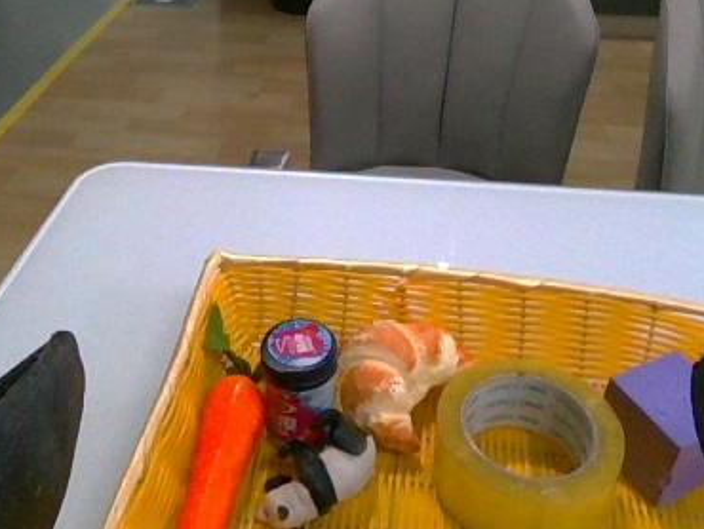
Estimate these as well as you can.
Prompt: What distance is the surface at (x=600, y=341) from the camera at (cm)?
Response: 56.1

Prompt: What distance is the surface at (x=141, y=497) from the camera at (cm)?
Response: 40.9

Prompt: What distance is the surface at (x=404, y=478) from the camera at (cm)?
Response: 48.9

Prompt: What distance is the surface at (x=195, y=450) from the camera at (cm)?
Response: 46.3

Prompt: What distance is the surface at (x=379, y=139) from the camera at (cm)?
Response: 115.7

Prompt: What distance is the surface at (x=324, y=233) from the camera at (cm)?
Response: 73.6

